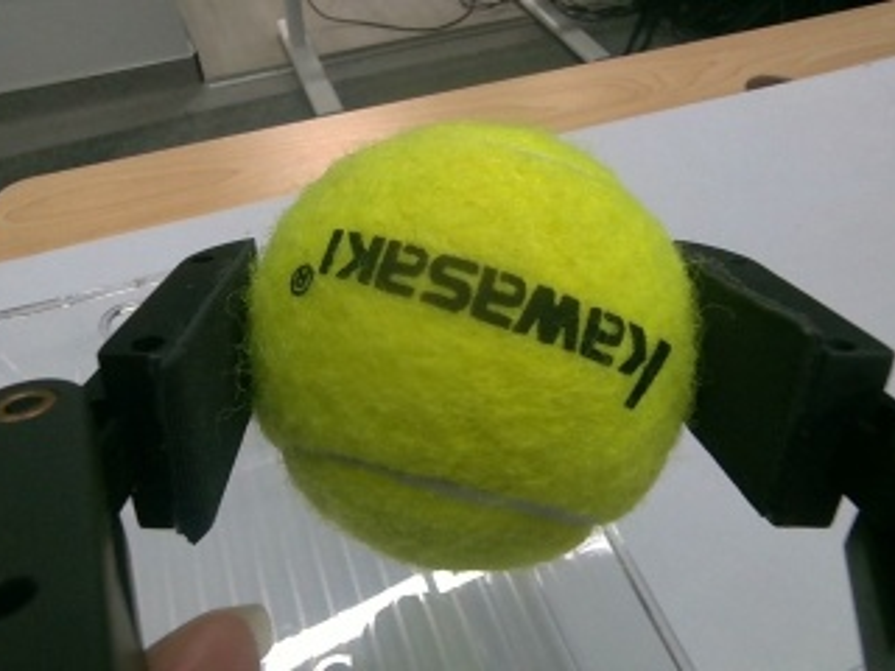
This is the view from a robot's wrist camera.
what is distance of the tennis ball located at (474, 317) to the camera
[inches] 3 in.
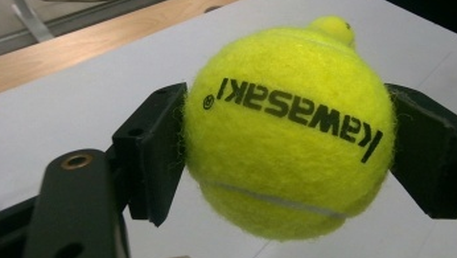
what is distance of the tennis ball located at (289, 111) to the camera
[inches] 3 in.
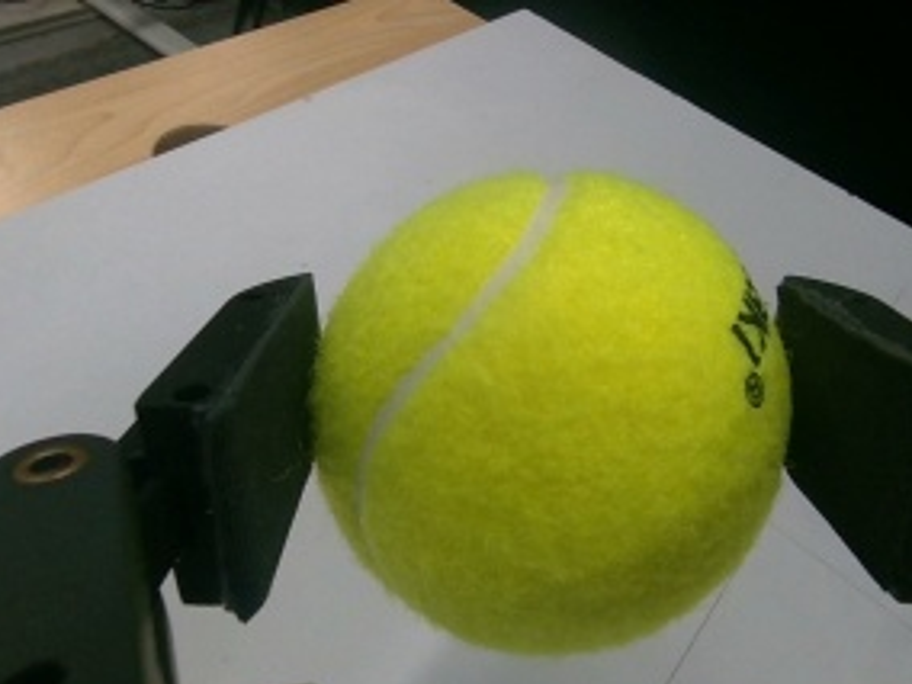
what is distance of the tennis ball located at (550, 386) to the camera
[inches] 3 in.
